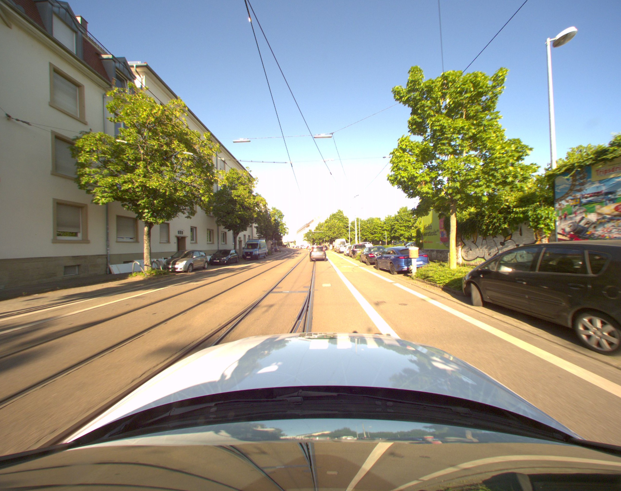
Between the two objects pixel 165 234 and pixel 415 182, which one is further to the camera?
pixel 165 234

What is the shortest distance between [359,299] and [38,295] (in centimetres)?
1168

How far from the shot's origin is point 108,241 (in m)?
13.5

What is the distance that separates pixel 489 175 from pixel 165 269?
1724 centimetres

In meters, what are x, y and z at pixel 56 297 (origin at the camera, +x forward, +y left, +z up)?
(8.51, 9.46, -1.91)

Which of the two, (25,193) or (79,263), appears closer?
(25,193)

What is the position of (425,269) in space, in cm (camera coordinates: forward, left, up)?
(972, -462, -106)

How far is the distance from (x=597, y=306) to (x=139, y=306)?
936 cm

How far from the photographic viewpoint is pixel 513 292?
4459 millimetres

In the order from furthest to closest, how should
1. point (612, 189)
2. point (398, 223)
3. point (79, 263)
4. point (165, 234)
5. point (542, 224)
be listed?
1. point (398, 223)
2. point (165, 234)
3. point (79, 263)
4. point (542, 224)
5. point (612, 189)

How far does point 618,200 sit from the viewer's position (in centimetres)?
584

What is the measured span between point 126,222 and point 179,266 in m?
4.56

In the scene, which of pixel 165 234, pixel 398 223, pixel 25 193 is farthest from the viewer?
pixel 398 223

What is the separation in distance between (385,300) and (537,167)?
641cm

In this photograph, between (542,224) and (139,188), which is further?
(139,188)

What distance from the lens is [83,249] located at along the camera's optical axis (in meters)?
12.2

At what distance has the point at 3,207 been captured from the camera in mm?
9100

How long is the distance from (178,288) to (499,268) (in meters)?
10.4

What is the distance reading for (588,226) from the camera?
257 inches

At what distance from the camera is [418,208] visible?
1038 centimetres

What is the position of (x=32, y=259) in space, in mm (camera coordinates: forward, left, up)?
(9957, 12091, -645)

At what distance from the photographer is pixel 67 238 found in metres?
11.6

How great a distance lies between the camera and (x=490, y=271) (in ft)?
17.0
